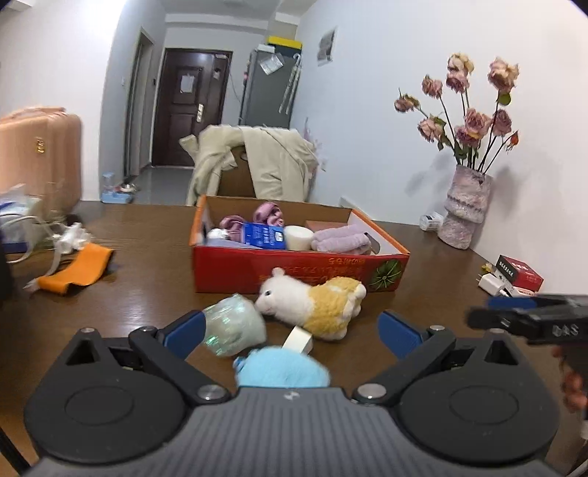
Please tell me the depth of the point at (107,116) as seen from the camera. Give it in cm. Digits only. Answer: 208.8
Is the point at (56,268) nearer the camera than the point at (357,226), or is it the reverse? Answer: point at (56,268)
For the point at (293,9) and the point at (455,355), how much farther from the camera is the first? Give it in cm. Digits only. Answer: 242.3
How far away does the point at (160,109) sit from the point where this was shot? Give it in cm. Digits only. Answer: 376.1
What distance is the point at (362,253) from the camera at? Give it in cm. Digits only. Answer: 52.3
